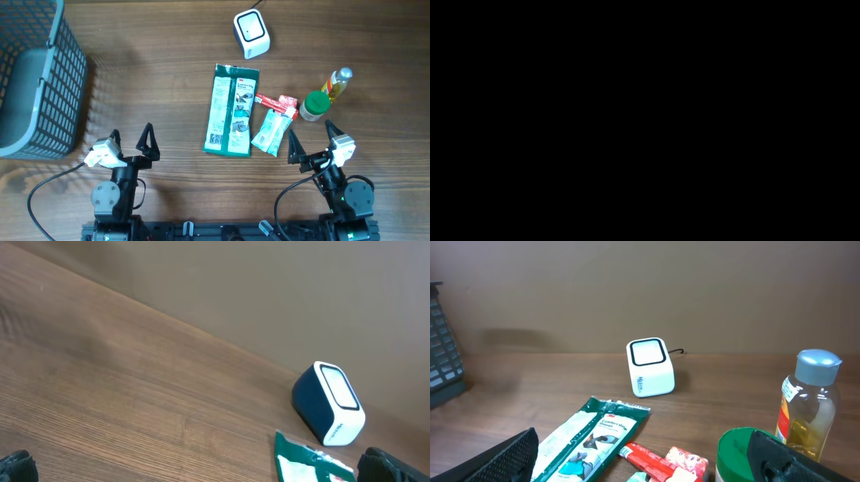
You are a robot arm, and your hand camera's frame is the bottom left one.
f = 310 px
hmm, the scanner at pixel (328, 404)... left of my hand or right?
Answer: Right
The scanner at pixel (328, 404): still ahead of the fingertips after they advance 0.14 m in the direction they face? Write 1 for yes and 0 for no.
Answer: 1
